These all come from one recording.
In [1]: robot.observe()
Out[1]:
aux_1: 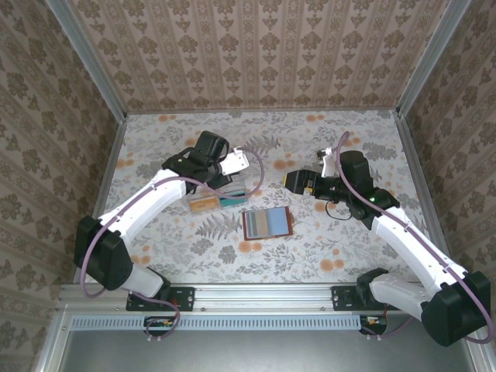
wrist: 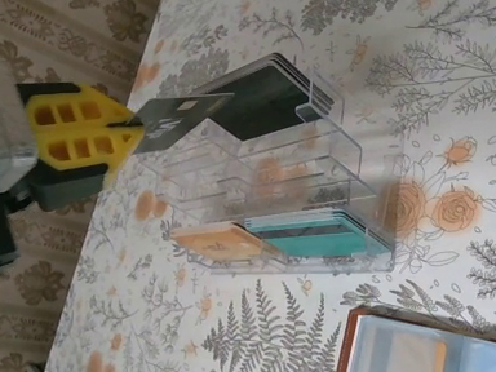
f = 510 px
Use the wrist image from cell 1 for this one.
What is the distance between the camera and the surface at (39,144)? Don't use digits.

Twenty-four centimetres.

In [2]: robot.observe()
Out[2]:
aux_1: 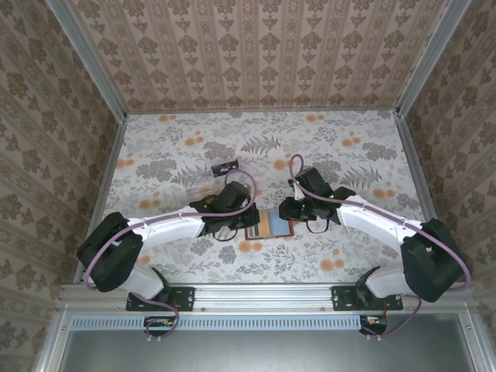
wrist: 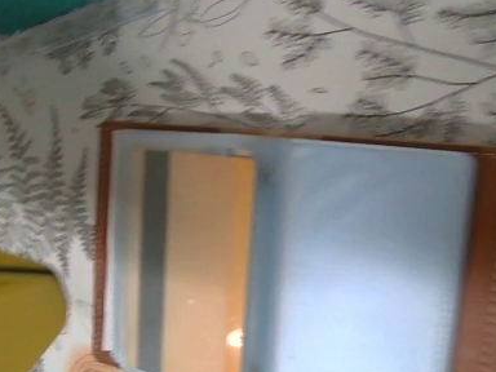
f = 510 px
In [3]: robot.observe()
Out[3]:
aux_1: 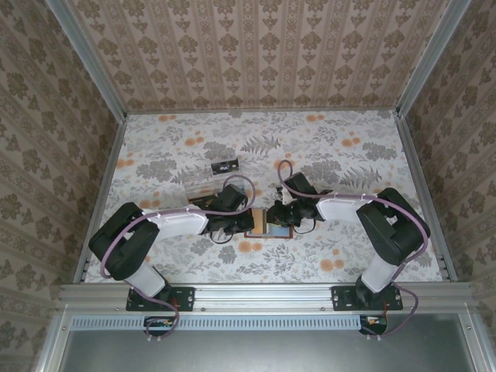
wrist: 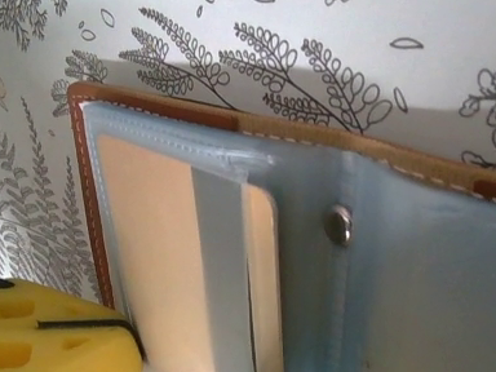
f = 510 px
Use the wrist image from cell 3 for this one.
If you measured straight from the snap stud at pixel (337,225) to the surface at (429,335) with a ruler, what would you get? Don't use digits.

Two centimetres.

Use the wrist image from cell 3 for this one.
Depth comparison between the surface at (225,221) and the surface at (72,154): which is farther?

The surface at (72,154).

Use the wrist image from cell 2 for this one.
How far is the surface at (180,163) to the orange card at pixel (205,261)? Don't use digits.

Four centimetres.

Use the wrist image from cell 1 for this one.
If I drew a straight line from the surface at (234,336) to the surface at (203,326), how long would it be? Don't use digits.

Five centimetres.

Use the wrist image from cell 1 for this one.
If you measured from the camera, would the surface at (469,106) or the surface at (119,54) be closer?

The surface at (469,106).

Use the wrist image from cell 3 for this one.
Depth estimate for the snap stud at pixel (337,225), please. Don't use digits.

Eight centimetres.

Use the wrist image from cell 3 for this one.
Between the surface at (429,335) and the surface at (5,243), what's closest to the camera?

The surface at (429,335).

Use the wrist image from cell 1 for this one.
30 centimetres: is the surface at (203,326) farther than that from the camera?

Yes.

